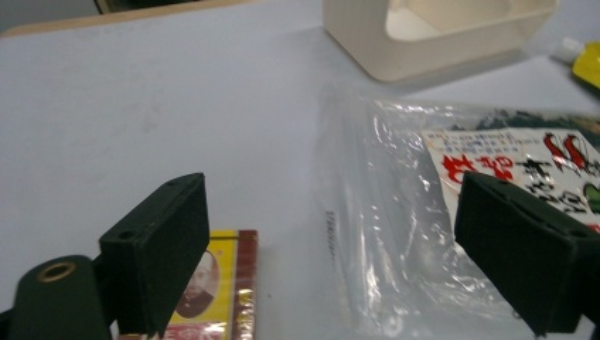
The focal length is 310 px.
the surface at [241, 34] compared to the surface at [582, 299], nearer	the surface at [582, 299]
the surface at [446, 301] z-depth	6.7 inches
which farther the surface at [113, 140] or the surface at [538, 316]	the surface at [113, 140]
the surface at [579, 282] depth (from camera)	2.4 inches
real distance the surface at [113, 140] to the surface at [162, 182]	2.3 inches
